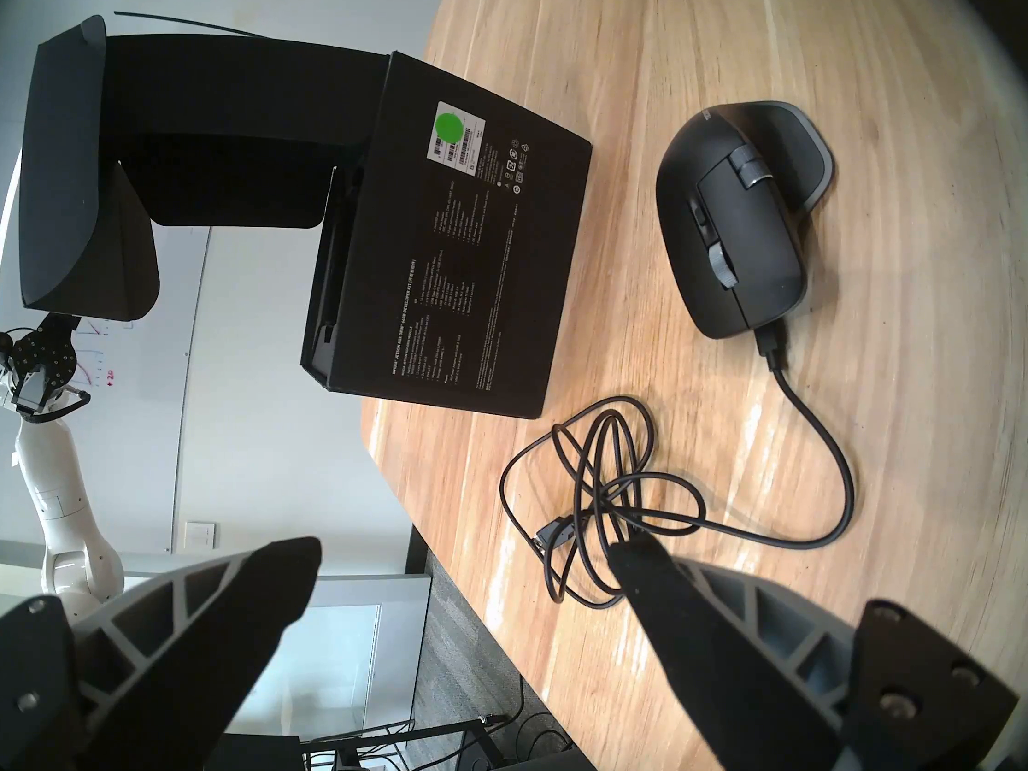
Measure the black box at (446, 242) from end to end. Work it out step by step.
Real size: about 20.7 cm
Opposite edges: (416, 402), (477, 86)
Size in the image = sqrt((477 - 416)^2 + (402 - 86)^2) = 322 px
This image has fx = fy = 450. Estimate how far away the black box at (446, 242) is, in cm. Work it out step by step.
Distance = focal length * real size / size in the image = 450 * 20.7 / 322 = 28.9 cm
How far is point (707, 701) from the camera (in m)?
0.07
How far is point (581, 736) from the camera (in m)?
0.25
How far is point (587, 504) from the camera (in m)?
0.28
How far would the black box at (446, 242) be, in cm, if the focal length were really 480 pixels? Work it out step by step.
Distance = focal length * real size / size in the image = 480 * 20.7 / 322 = 30.9 cm
